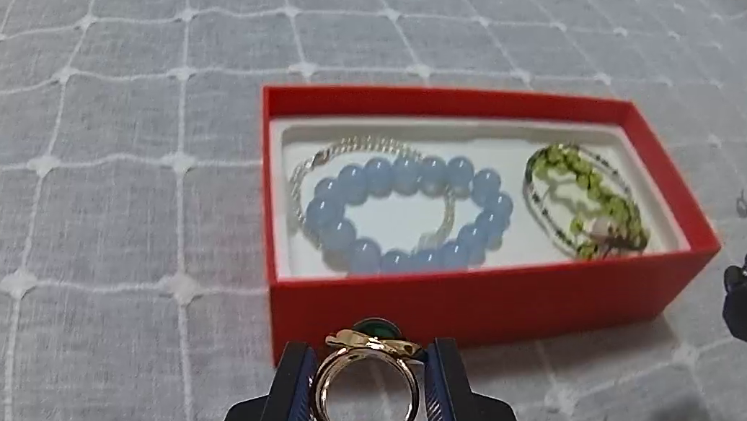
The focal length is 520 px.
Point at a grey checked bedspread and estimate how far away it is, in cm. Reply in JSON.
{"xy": [52, 3], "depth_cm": 30.1}
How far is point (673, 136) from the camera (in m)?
0.316
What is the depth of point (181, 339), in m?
0.183
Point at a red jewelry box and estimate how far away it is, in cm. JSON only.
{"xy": [489, 303], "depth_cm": 17.5}
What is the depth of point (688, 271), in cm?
19.0
